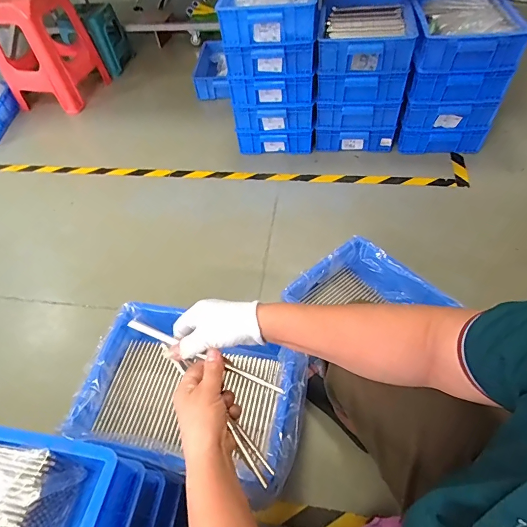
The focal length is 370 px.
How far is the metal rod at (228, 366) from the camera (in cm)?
46.0
